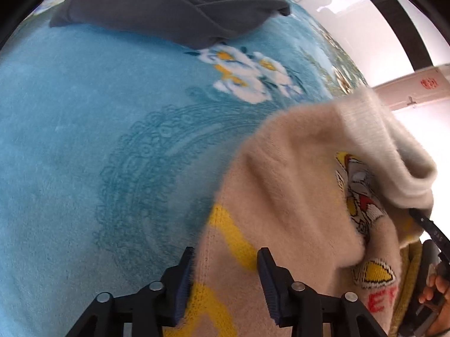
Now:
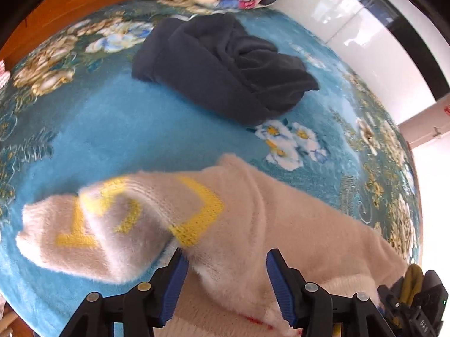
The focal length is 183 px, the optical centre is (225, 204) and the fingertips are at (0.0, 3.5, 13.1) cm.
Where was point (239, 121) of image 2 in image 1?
[175, 44]
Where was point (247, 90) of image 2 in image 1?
[188, 2]
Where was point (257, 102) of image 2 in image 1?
[203, 18]
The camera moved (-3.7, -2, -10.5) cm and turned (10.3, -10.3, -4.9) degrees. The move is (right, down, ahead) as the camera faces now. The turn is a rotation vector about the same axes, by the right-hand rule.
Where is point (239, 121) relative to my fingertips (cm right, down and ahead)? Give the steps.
In image 1: (175, 44)
Lens distortion: too large to triangulate
Estimated depth ≈ 27.9 cm
Right of the camera ≈ 2.3 cm
Down from the camera ≈ -13.5 cm
Offset = (right, down, depth) - fingertips = (2.3, -13.5, 27.9) - (0.0, 3.5, 13.1) = (2.3, -17.0, 14.8) cm
Would closing now pinch that exact spot? no
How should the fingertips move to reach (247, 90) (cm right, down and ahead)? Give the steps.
In image 1: (188, 2)
Lens distortion: too large to triangulate
Estimated depth ≈ 24.3 cm
Right of the camera ≈ 3.4 cm
Down from the camera ≈ -17.5 cm
Offset = (right, down, depth) - fingertips = (3.4, -17.5, 24.3) - (0.0, 3.5, 13.1) = (3.4, -21.0, 11.2) cm
Would closing now pinch that exact spot? no
